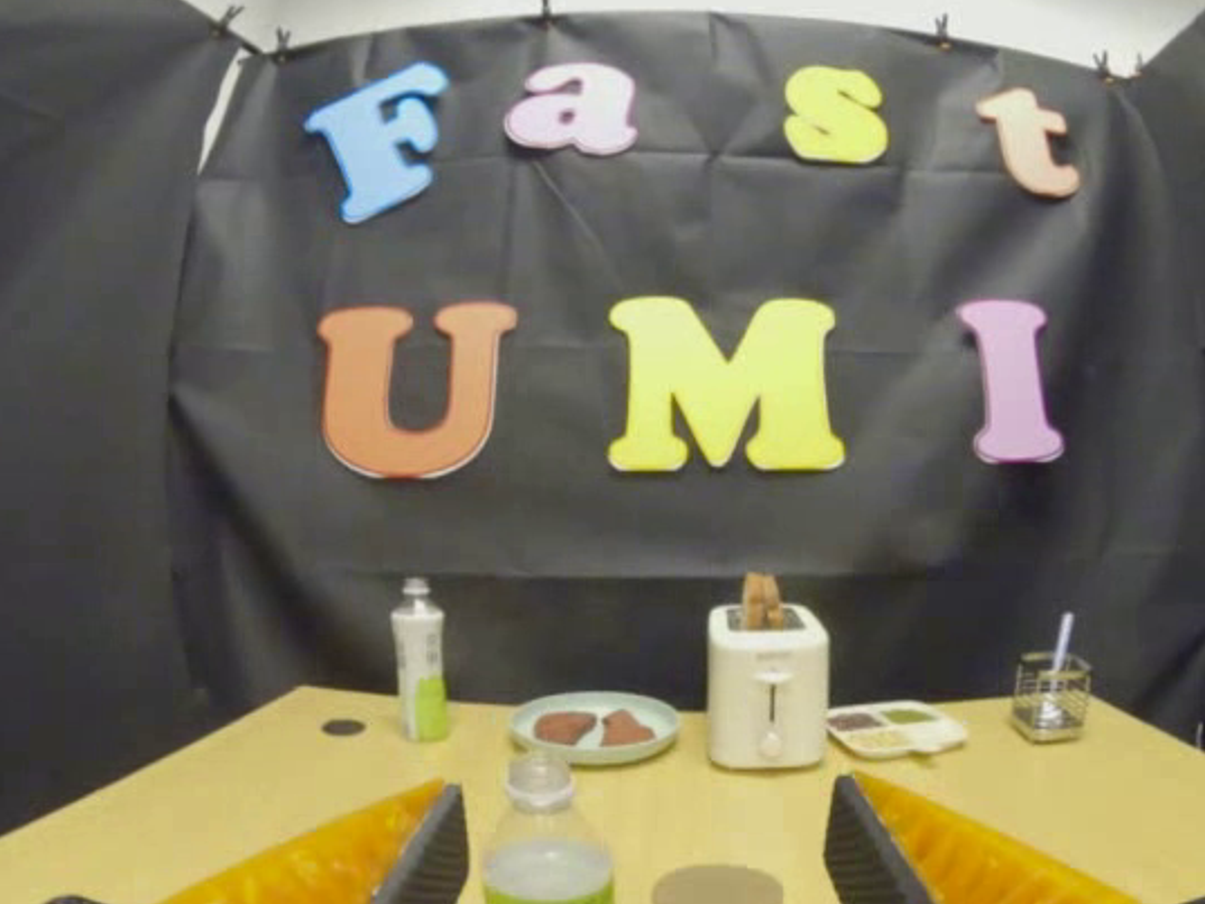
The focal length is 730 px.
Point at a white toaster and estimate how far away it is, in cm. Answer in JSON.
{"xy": [764, 662], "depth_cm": 69.9}
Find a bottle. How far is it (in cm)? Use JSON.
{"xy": [544, 864], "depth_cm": 26.2}
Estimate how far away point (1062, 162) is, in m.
1.051
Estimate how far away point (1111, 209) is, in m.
1.032
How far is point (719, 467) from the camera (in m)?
1.017
